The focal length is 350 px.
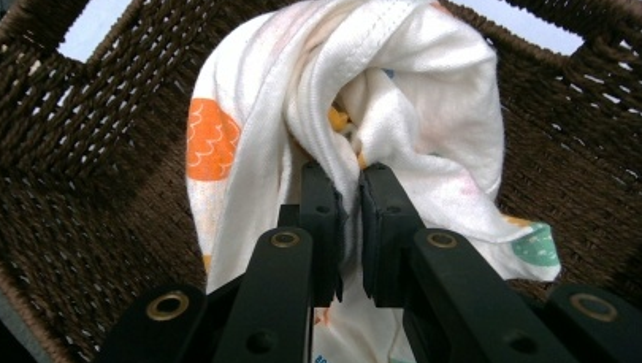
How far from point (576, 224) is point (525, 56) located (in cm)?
11.6

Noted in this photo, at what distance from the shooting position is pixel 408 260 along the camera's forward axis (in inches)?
3.11

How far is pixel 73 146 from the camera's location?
24.8 cm

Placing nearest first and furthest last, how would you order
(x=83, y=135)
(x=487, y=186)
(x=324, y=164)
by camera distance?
(x=324, y=164), (x=487, y=186), (x=83, y=135)

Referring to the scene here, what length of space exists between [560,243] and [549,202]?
2.7 centimetres

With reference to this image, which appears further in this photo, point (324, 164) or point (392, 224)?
point (324, 164)

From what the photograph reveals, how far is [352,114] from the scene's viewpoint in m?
0.12

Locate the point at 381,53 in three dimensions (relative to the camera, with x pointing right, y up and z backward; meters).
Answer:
(0.019, 0.040, -0.108)

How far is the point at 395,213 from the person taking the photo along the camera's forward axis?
81 mm

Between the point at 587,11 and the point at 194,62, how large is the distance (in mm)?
252

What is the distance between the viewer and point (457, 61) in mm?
110

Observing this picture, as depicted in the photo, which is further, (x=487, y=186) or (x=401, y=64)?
(x=487, y=186)

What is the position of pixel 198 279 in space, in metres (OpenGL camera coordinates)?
(-0.092, -0.074, -0.259)

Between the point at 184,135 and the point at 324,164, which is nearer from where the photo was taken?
the point at 324,164

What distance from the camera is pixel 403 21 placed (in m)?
0.10

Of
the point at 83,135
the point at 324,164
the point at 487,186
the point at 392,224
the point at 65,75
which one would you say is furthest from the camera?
the point at 83,135

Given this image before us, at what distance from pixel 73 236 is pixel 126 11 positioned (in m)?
0.15

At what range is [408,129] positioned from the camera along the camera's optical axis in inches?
4.60

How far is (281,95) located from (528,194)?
19.4 centimetres

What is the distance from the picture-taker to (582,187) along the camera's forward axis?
219mm

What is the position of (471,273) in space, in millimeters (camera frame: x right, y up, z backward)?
(28, -17, -64)

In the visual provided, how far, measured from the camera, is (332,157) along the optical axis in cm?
9.9

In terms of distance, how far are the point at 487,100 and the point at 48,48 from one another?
0.23m
